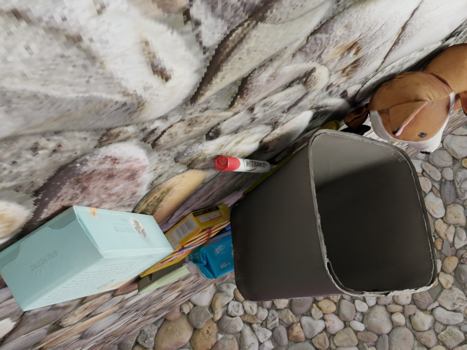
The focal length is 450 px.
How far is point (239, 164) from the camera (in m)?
0.510
